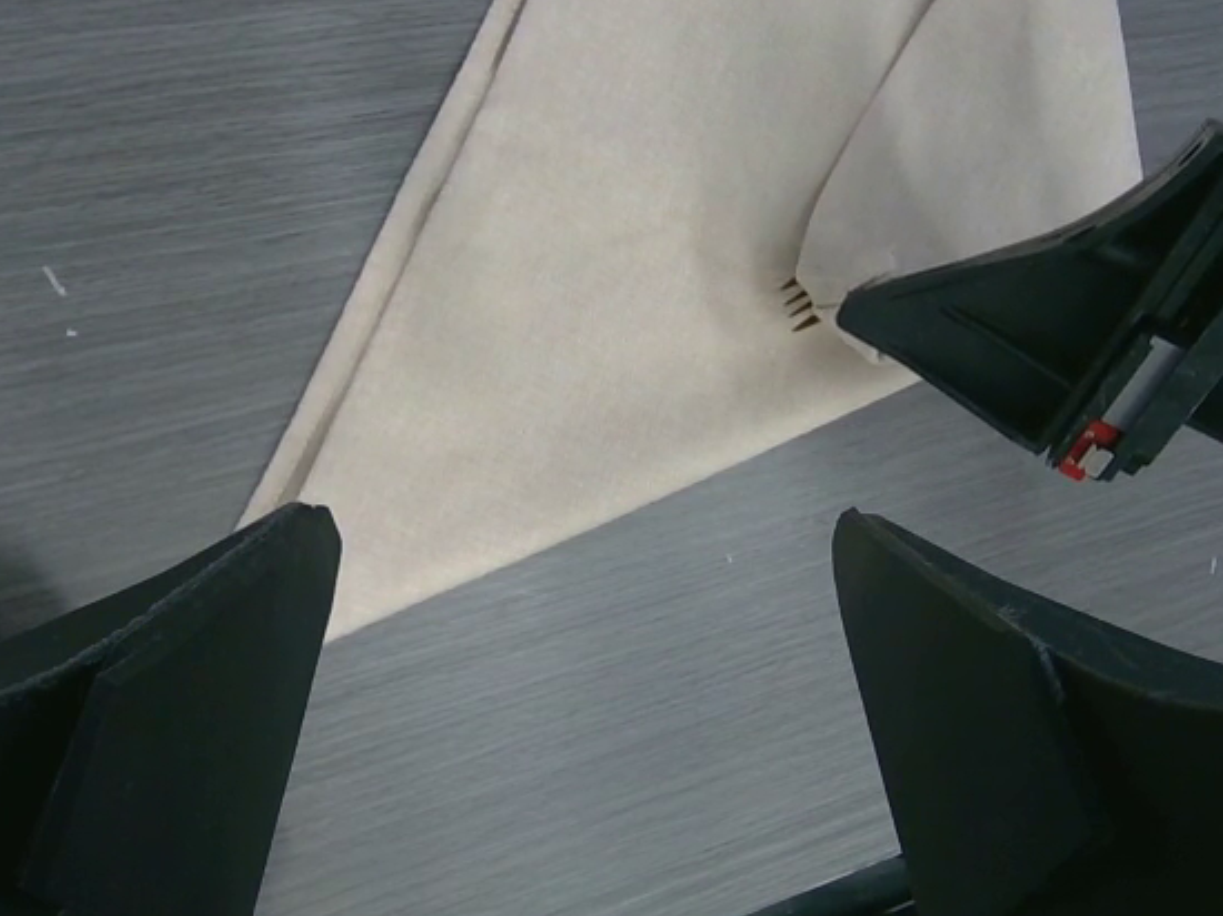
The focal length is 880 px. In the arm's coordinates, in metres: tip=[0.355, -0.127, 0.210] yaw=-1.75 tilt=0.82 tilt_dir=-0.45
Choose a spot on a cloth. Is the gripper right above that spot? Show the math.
Cloth: at (726, 83)
Going straight down, the gripper lands at: (447, 423)
Offset right in the image ≈ 0.111 m
Offset up in the image ≈ 0.134 m
Image right, in the arm's axes = (cos(yaw), sin(yaw)) = (cos(-1.75), sin(-1.75)) = (-0.178, -0.984)
Image up, in the arm's axes = (-sin(yaw), cos(yaw)) = (0.984, -0.178)
Move = offset right × image right + offset up × image up = 0.111 × (-0.178, -0.984) + 0.134 × (0.984, -0.178) = (0.112, -0.133) m
Goal = tip + move = (0.355, -0.127) + (0.112, -0.133) = (0.467, -0.260) m
Distance to move = √(0.112² + (-0.133)²) = 0.174 m
Lined up (within 0.02 m)? 0.174 ≥ 0.02, so no
